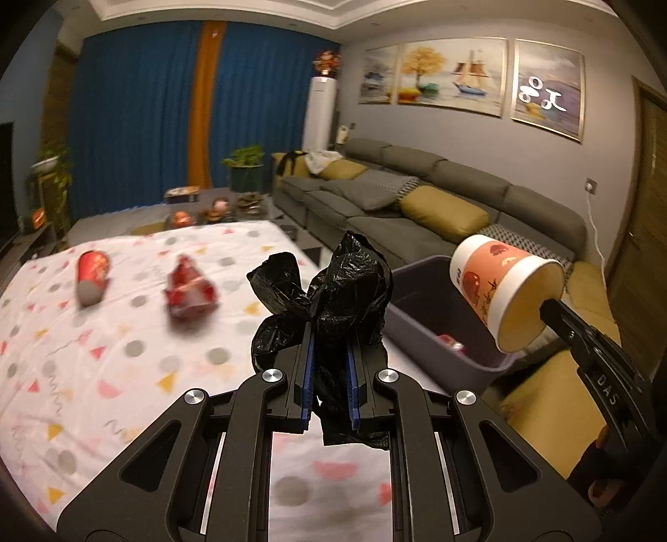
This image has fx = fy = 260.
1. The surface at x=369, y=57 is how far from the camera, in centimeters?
234.5 cm.
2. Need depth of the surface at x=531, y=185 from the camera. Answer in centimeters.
133.9 cm.
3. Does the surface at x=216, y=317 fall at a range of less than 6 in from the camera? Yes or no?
No.
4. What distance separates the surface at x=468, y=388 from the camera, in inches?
9.1 in.
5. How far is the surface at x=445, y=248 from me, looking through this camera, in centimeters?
140.5 cm.
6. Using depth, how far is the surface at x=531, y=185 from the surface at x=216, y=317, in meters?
2.010 m.
